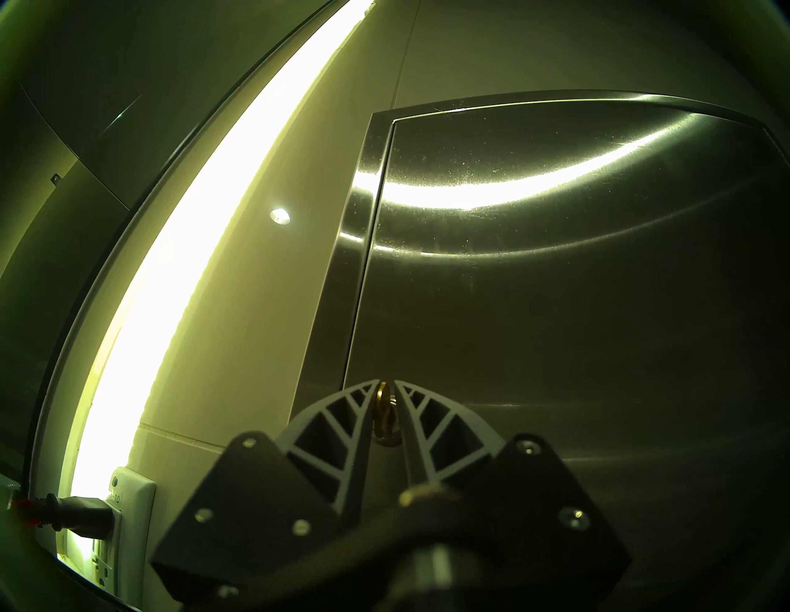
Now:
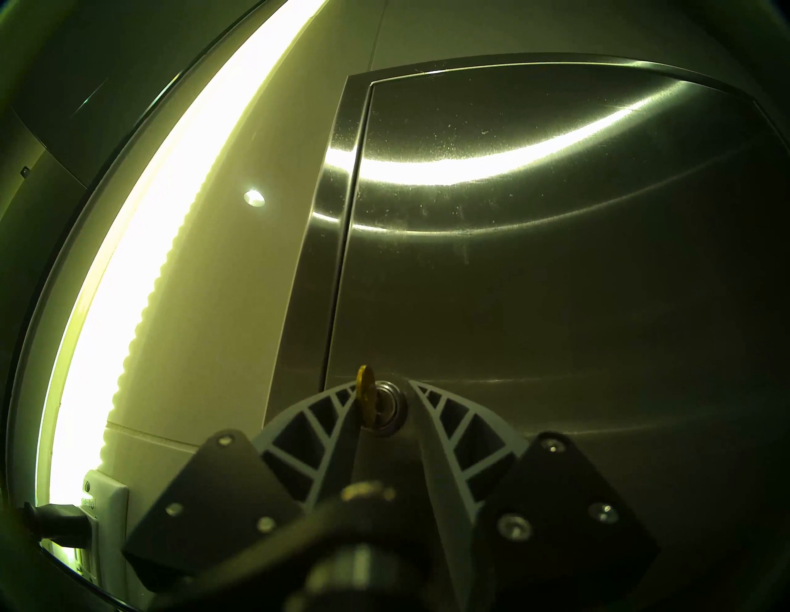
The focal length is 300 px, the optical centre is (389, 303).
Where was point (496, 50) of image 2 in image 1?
[510, 87]
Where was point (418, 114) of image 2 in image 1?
[435, 152]
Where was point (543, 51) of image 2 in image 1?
[555, 88]
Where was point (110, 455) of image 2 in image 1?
[139, 453]
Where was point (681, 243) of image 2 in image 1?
[677, 274]
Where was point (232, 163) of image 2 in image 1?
[265, 191]
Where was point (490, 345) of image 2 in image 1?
[492, 366]
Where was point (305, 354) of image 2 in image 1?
[326, 368]
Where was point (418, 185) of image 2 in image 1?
[433, 219]
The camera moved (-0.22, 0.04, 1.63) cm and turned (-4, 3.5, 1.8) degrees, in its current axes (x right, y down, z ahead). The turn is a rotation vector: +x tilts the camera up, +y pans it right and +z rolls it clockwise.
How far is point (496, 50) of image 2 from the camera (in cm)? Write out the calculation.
In image 1: (510, 87)
Lens distortion: too large to triangulate
Estimated depth ≈ 23.3 cm
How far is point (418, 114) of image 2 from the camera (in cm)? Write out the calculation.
In image 1: (435, 152)
Lens distortion: too large to triangulate
Estimated depth ≈ 20.2 cm
